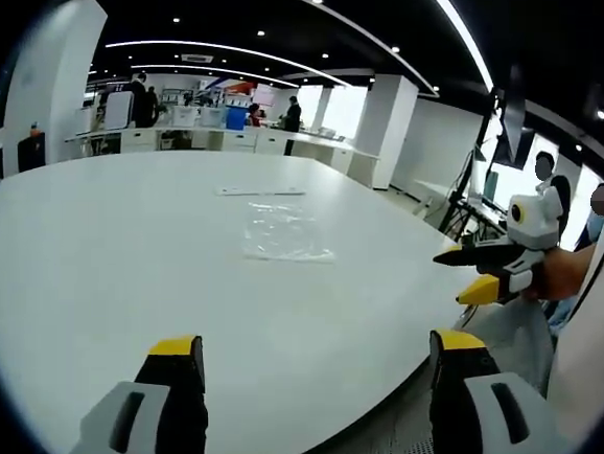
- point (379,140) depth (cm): 358
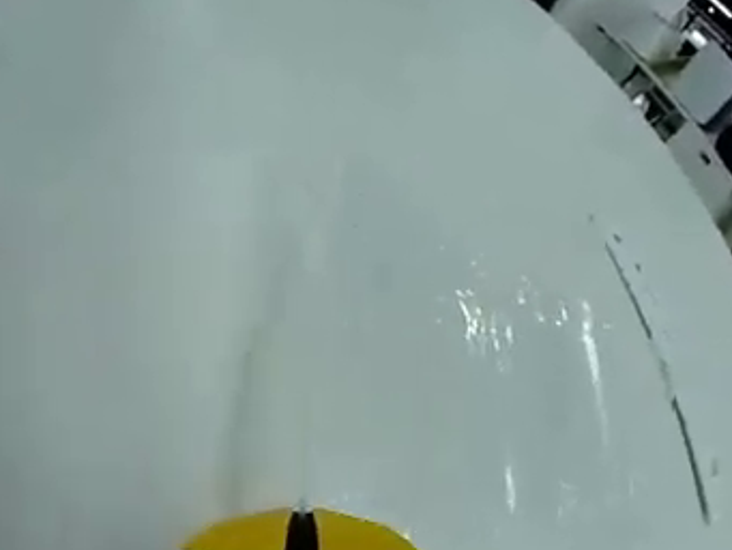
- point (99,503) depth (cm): 12
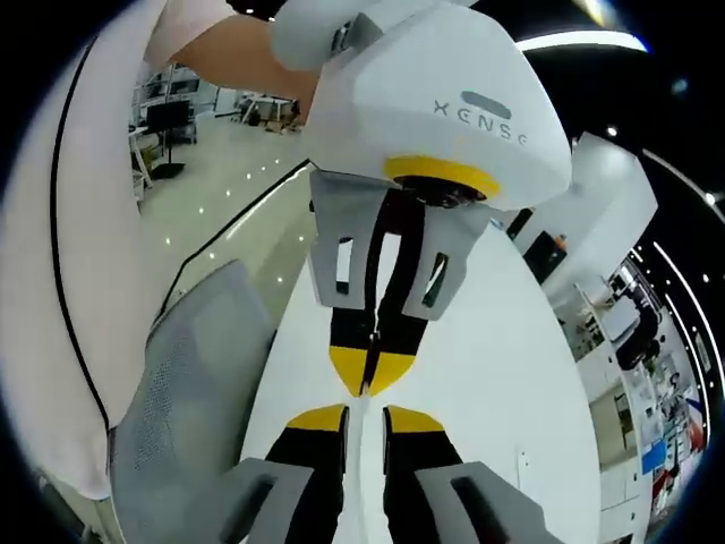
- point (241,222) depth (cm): 212
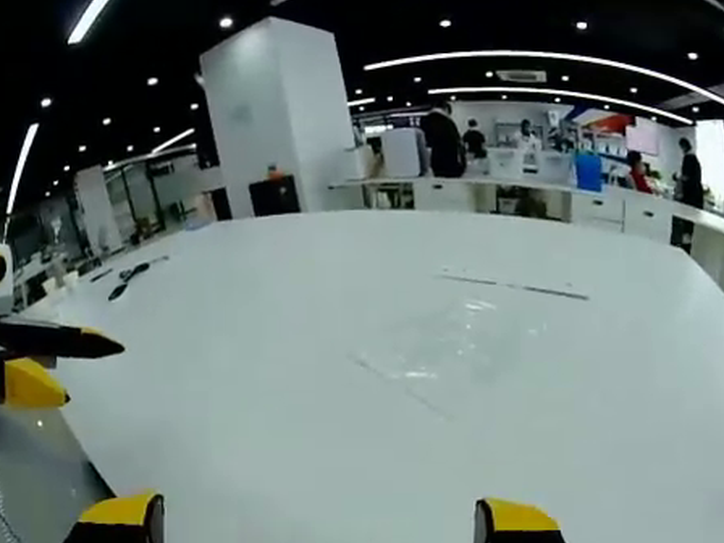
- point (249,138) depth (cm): 319
